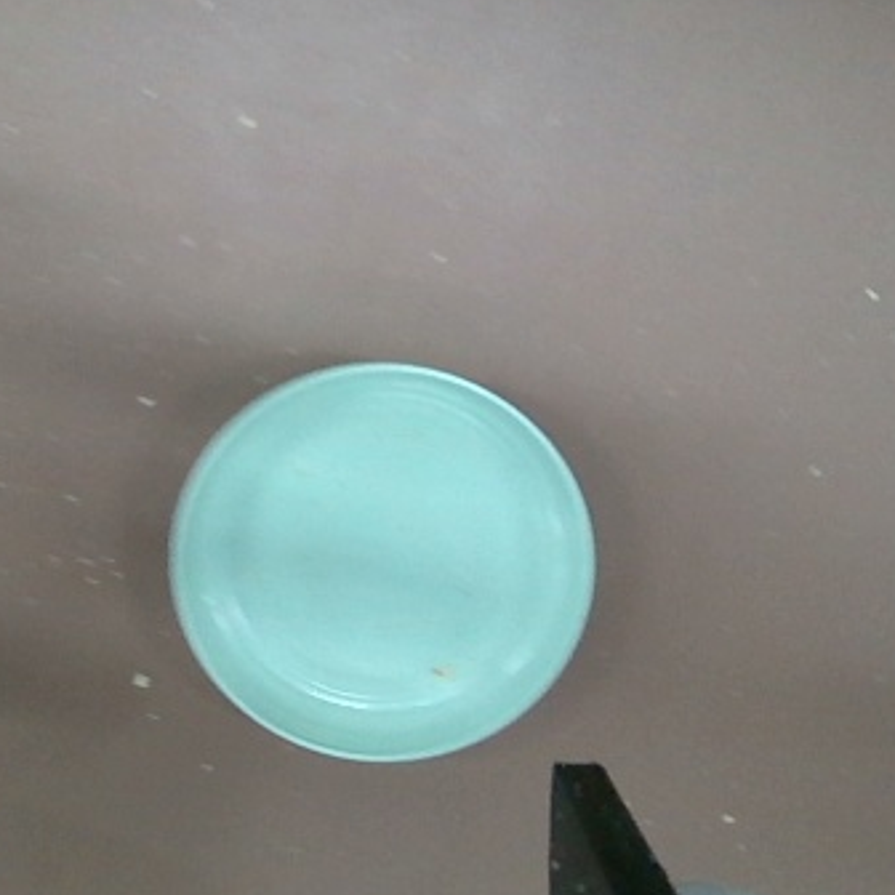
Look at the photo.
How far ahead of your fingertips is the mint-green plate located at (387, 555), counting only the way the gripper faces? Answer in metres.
Around 0.342 m forward.
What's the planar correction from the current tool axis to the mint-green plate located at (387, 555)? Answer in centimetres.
It's 4.5 cm to the right and 4.7 cm down in the gripper's frame.
